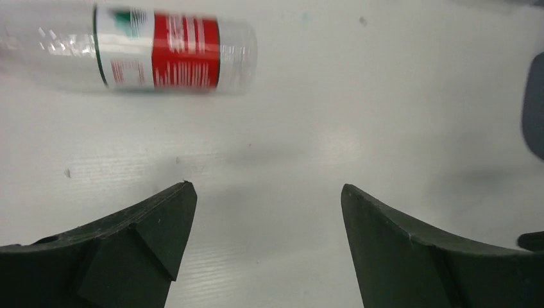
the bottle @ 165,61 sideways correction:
8.7 cm left
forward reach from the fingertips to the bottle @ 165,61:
12.1 cm
